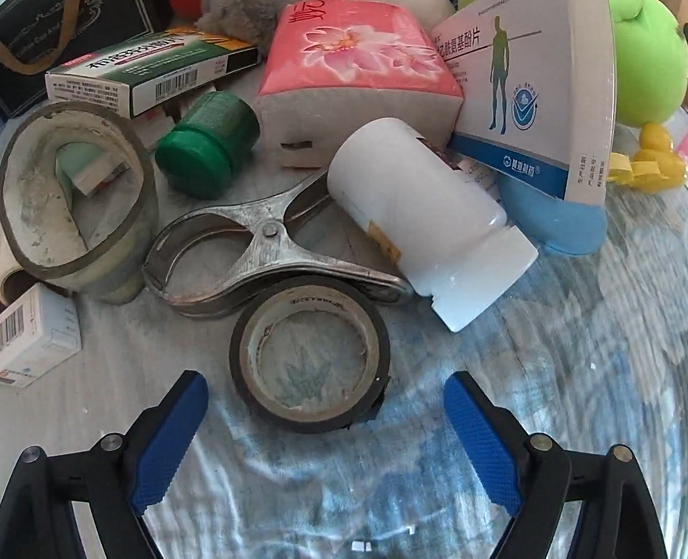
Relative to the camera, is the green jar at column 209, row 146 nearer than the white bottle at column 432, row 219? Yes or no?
No.
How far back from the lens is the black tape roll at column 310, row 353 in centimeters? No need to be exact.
12
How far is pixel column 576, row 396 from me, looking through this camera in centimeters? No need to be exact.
11
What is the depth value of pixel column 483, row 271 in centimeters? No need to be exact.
10
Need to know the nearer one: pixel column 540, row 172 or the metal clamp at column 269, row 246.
pixel column 540, row 172
